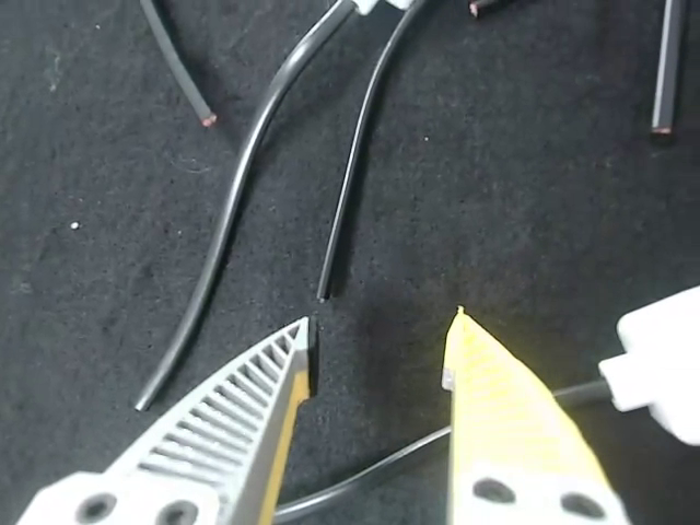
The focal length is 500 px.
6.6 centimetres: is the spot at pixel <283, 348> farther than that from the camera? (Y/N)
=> Y
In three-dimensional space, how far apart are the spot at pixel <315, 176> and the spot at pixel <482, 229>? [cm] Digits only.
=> 4.7
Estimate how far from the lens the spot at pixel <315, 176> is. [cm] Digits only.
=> 13.7
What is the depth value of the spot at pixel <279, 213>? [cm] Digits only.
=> 13.9
